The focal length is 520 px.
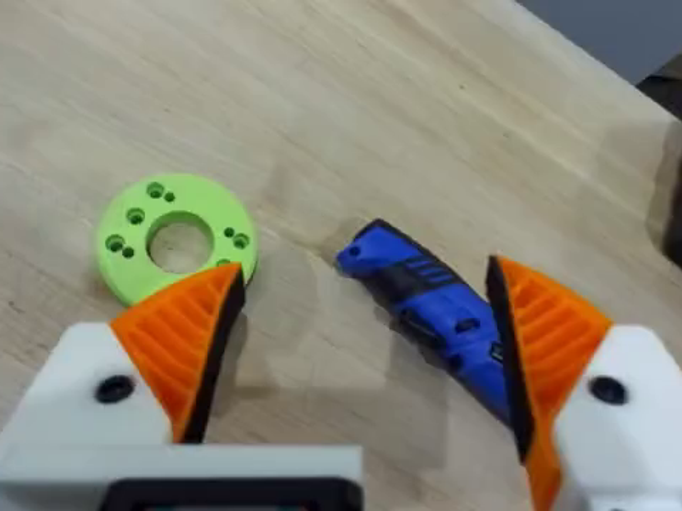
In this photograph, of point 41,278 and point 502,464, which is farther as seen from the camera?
point 502,464

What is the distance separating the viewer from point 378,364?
1.110ft

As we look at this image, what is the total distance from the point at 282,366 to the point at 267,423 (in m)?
0.034

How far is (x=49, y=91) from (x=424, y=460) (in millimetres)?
328

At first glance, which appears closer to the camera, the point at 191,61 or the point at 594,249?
the point at 191,61

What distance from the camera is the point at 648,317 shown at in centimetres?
41.6

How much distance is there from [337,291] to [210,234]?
89mm

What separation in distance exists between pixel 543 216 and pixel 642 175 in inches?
4.89

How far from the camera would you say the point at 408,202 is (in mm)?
378

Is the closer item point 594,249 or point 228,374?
point 228,374

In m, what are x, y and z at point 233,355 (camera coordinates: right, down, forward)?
(-0.064, 0.060, 0.313)

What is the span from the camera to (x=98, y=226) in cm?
30.9

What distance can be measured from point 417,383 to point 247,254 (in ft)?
0.456

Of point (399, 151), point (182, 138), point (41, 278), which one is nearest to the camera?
point (41, 278)

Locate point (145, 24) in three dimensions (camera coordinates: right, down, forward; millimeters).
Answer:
(-133, -158, 354)

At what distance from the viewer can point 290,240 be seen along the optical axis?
13.50 inches

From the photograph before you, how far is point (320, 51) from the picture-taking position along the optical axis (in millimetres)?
391

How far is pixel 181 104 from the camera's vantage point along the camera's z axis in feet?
1.135

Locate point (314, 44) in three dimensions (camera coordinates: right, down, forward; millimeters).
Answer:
(-20, -160, 391)

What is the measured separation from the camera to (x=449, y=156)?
1.314ft

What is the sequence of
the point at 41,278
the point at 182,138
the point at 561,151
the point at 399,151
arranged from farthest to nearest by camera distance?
the point at 561,151
the point at 399,151
the point at 182,138
the point at 41,278

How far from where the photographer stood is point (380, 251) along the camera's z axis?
32.3 cm

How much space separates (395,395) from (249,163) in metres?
0.181
